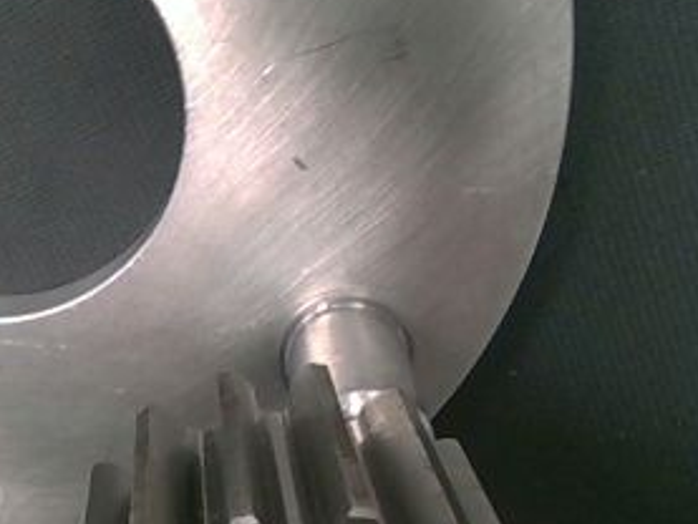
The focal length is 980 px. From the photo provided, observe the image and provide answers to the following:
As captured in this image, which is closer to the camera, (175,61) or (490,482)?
(175,61)

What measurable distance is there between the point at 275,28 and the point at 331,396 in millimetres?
43

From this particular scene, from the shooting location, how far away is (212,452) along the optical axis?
83mm

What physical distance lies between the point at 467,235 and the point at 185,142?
0.035 m

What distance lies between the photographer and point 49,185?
0.116 m

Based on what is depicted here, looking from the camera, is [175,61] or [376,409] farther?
[175,61]

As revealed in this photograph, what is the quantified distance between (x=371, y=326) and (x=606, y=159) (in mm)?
35

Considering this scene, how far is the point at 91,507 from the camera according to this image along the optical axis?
0.081 m

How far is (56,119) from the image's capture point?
0.374 ft

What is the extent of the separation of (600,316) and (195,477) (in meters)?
0.067

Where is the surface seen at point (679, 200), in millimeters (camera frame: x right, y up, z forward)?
(40, 7, 126)

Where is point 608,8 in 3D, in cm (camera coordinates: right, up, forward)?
(2.9, 2.8, 11.7)

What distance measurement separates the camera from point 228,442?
0.267 ft

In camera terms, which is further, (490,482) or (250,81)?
(490,482)

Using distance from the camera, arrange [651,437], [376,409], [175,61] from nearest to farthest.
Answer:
1. [376,409]
2. [175,61]
3. [651,437]

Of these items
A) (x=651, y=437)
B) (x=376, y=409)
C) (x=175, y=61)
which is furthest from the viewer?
(x=651, y=437)

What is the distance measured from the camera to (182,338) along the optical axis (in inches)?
4.66

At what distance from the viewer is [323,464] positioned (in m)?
0.078

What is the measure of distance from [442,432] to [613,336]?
0.025 meters

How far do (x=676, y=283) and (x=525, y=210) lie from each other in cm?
2.6

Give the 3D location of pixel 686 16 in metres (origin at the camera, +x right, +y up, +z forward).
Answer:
(0.038, 0.027, 0.119)

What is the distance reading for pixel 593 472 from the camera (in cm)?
13.9

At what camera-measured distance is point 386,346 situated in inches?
4.36
